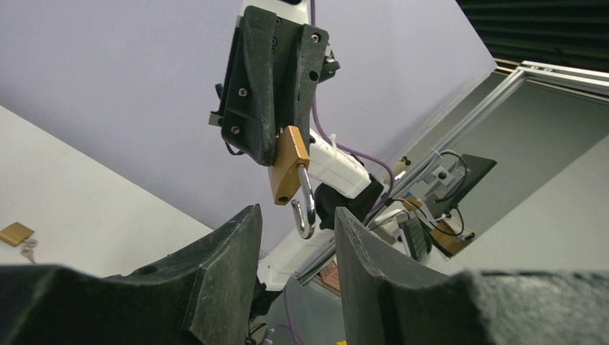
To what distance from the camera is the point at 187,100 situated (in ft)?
2.576

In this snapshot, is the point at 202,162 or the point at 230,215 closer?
the point at 202,162

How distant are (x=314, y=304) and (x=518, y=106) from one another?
3116mm

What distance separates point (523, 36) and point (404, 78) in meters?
2.776

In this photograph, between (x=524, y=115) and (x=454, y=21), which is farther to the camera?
(x=524, y=115)

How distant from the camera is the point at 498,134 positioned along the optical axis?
119.97 inches

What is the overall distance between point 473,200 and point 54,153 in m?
3.009

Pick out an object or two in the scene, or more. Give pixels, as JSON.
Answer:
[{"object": "steel shackle", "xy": [307, 208]}]

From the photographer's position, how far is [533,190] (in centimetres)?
246.1

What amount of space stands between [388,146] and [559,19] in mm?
2349

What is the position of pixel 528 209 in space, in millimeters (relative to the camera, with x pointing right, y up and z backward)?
(1716, -263, -2411)

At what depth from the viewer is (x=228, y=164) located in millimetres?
876

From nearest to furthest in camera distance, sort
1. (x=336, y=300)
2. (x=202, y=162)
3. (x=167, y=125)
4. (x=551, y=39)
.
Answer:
(x=167, y=125) < (x=202, y=162) < (x=336, y=300) < (x=551, y=39)

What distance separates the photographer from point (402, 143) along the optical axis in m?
1.003

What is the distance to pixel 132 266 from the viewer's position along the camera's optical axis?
24.77 inches

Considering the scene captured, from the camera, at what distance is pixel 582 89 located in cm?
68.6

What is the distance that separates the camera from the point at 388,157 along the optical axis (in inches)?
40.12

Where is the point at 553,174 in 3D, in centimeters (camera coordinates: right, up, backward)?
(191.9, 1.2, -241.6)
